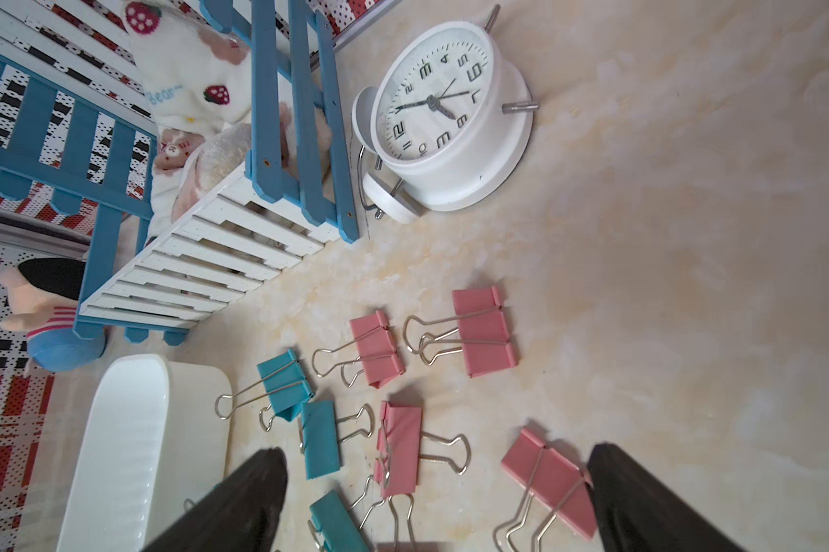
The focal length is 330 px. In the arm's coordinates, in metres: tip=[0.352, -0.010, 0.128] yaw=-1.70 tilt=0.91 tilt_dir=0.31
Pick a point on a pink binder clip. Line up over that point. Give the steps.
Pink binder clip: at (485, 349)
Going straight down, the gripper lands at: (525, 442)
Offset right in the picture ≈ -0.020 m
Offset up in the picture ≈ 0.051 m
Picture right, in the arm's axes = (cos(yaw), sin(yaw)) = (cos(-1.70), sin(-1.70)) = (-0.129, -0.992)
Picture up, in the arm's axes = (-sin(yaw), cos(yaw)) = (0.992, -0.129)
Move = offset right × picture right + offset up × picture up = -0.020 × (-0.129, -0.992) + 0.051 × (0.992, -0.129) = (0.053, 0.013) m
New position = tip + move = (0.352, -0.010) + (0.053, 0.013) = (0.405, 0.003) m
Length of the move = √(0.053² + 0.013²) = 0.055 m
Lined up to begin with (within 0.02 m)? 0.055 ≥ 0.02, so no
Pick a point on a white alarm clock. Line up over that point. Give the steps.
White alarm clock: at (450, 136)
Going straight down, the gripper lands at: (525, 442)
Offset right in the picture ≈ -0.023 m
Offset up in the picture ≈ 0.174 m
Picture right, in the arm's axes = (cos(yaw), sin(yaw)) = (cos(-1.70), sin(-1.70)) = (-0.129, -0.992)
Picture up, in the arm's axes = (-sin(yaw), cos(yaw)) = (0.992, -0.129)
Move = offset right × picture right + offset up × picture up = -0.023 × (-0.129, -0.992) + 0.174 × (0.992, -0.129) = (0.176, 0.000) m
New position = tip + move = (0.352, -0.010) + (0.176, 0.000) = (0.528, -0.010) m
Length of the move = √(0.176² + 0.000²) = 0.176 m
Lined up to begin with (within 0.02 m)? 0.176 ≥ 0.02, so no
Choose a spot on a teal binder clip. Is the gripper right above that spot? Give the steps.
Teal binder clip: at (317, 420)
Going straight down, the gripper lands at: (525, 442)
Offset right in the picture ≈ -0.158 m
Offset up in the picture ≈ 0.008 m
Picture right, in the arm's axes = (cos(yaw), sin(yaw)) = (cos(-1.70), sin(-1.70)) = (-0.129, -0.992)
Picture up, in the arm's axes = (-sin(yaw), cos(yaw)) = (0.992, -0.129)
Move = offset right × picture right + offset up × picture up = -0.158 × (-0.129, -0.992) + 0.008 × (0.992, -0.129) = (0.028, 0.156) m
New position = tip + move = (0.352, -0.010) + (0.028, 0.156) = (0.380, 0.146) m
Length of the move = √(0.028² + 0.156²) = 0.158 m
Lined up (within 0.02 m)? 0.158 ≥ 0.02, so no
